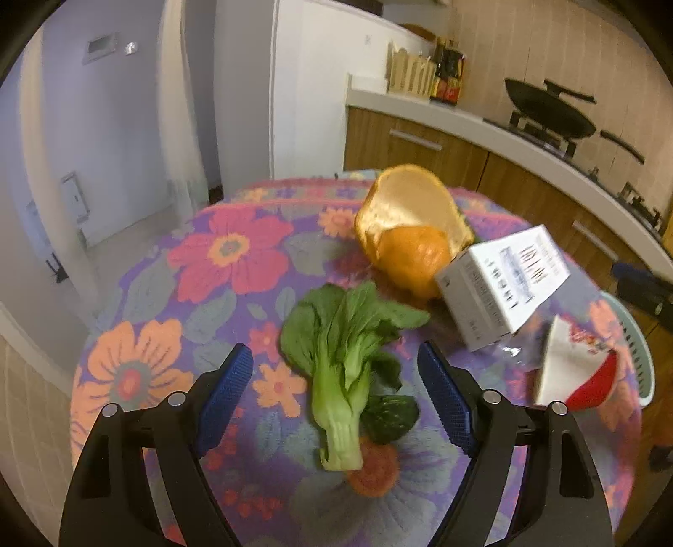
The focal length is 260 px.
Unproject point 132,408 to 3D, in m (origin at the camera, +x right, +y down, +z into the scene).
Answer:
(-0.135, 0.086, 0.115)

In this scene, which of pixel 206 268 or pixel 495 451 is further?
pixel 206 268

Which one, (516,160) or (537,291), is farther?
(516,160)

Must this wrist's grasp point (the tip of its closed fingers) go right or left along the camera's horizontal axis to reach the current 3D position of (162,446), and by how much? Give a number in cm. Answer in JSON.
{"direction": "left", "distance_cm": 4.6}

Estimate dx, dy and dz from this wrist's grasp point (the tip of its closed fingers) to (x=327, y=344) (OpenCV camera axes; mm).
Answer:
(-5, 3, 16)

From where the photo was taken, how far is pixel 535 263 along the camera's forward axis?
0.150 meters

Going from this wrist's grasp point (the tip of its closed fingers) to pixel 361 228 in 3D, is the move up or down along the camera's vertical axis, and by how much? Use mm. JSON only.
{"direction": "up", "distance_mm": 71}

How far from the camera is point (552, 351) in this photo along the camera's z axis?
0.456ft

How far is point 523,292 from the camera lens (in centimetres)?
13.1

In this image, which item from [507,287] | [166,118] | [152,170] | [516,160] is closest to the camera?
[507,287]

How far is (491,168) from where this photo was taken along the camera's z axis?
440mm

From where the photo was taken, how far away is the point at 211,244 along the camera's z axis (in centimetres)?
23.1

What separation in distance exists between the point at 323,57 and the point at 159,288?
23.68 inches

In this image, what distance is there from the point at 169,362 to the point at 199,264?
9.7 cm

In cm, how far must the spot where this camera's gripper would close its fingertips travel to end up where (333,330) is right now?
2.0

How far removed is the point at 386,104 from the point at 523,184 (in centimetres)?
36.9

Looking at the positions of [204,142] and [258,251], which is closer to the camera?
[258,251]

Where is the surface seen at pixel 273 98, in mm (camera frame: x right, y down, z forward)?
(-132, -379, 436)

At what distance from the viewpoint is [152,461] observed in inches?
3.73

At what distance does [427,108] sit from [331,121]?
0.839 feet

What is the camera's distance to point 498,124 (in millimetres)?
432

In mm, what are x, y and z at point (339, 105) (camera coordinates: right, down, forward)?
(8, -461, 576)

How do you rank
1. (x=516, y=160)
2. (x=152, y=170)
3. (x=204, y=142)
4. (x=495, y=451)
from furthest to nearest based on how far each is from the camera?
(x=152, y=170) → (x=204, y=142) → (x=516, y=160) → (x=495, y=451)

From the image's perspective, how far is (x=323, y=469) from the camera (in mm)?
110

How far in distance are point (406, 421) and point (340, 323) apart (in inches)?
2.76

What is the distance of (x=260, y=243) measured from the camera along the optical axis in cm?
23.5

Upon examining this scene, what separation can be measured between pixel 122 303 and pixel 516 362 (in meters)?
0.333
